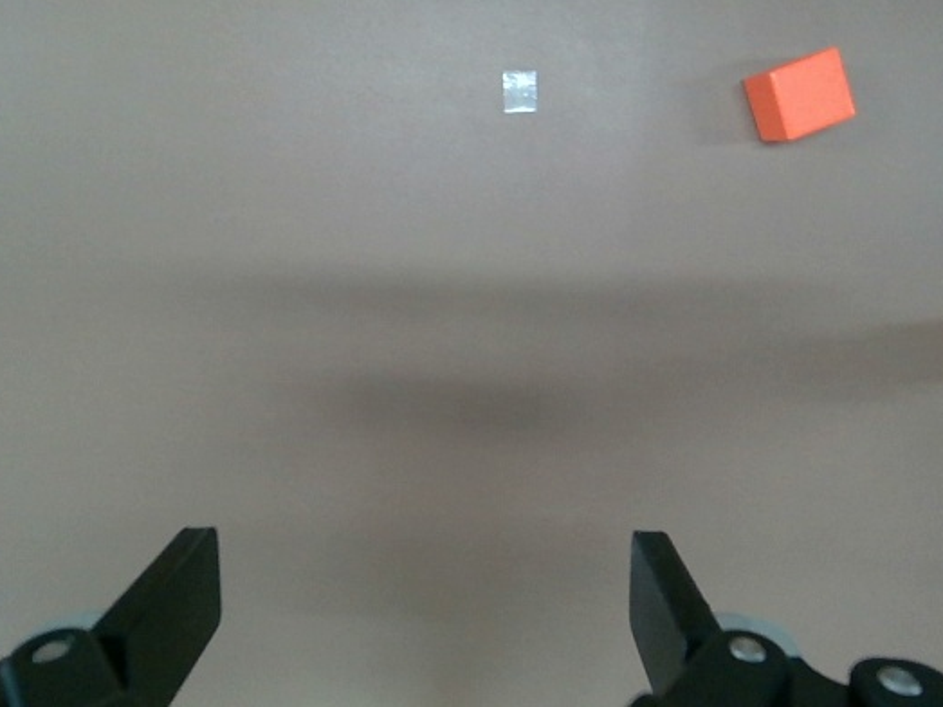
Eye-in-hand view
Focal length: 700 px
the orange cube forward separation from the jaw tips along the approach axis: 328mm
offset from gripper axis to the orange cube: right: 235mm; up: 160mm
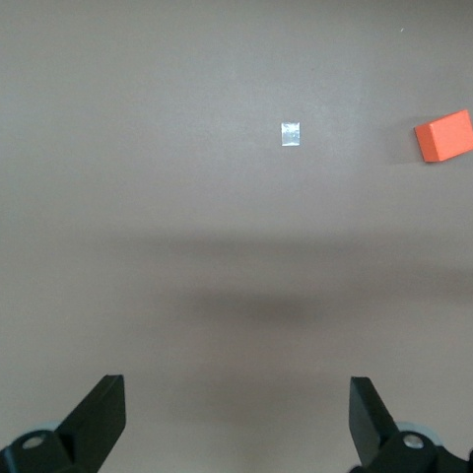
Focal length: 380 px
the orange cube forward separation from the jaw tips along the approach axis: 320mm
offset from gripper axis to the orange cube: right: 238mm; up: 162mm
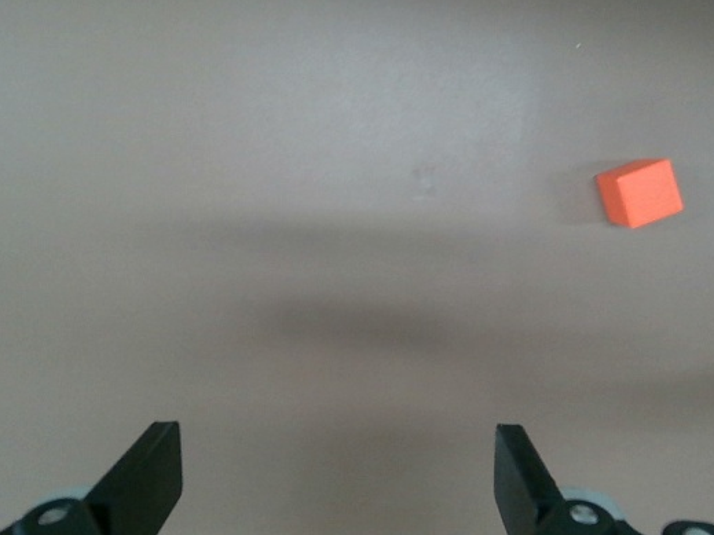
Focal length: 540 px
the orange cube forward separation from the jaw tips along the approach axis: 316mm
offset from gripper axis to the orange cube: right: 246mm; up: 74mm
